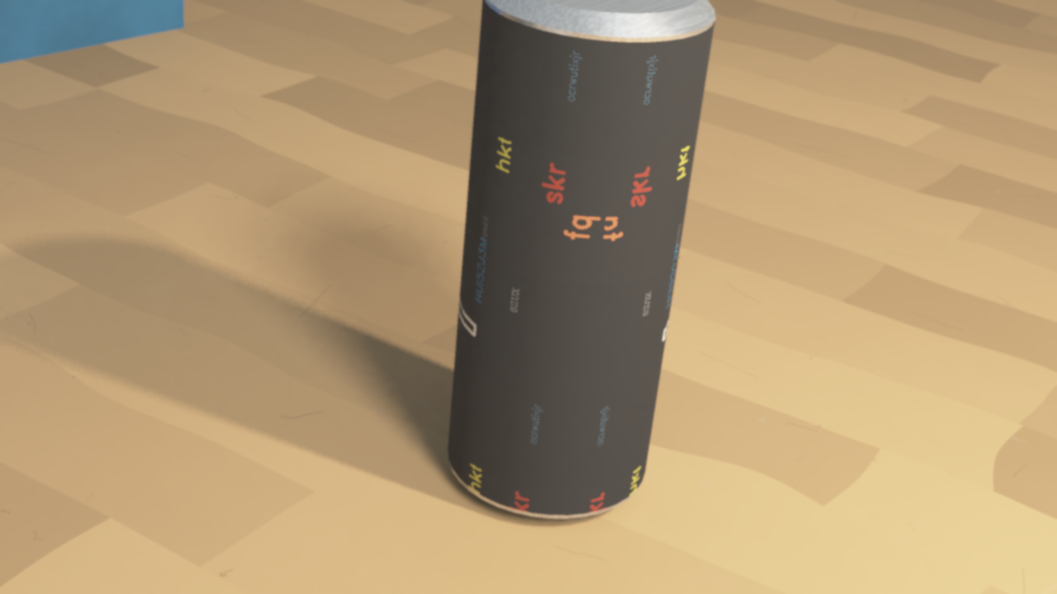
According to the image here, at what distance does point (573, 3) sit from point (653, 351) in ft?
0.299

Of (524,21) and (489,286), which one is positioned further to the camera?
(489,286)

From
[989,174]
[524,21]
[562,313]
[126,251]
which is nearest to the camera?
[524,21]

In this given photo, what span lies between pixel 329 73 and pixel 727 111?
0.180 meters

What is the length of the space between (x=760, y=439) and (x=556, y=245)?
0.116 metres

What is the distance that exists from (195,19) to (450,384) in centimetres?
34.8

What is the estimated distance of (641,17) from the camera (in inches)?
12.29

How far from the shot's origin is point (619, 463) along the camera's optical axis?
14.46 inches

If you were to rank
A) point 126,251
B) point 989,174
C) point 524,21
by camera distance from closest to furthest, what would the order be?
point 524,21 < point 126,251 < point 989,174

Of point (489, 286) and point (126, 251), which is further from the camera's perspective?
point (126, 251)

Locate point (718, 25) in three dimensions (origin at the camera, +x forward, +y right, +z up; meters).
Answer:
(0.774, 0.101, 0.144)

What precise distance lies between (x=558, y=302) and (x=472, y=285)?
25 millimetres

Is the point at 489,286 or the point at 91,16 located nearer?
the point at 489,286

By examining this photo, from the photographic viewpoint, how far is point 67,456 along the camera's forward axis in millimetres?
379

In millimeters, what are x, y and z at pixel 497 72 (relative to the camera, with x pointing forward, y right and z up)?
(325, -7, 50)

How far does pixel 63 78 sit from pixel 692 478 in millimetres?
358

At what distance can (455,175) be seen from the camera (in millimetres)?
566

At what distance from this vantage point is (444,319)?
0.463m

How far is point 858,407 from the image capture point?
43.7 centimetres

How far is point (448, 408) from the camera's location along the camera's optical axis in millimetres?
416

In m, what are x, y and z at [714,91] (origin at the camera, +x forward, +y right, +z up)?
(0.681, 0.087, 0.096)

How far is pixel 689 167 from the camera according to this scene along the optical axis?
1.119 ft

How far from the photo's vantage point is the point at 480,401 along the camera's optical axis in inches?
14.23
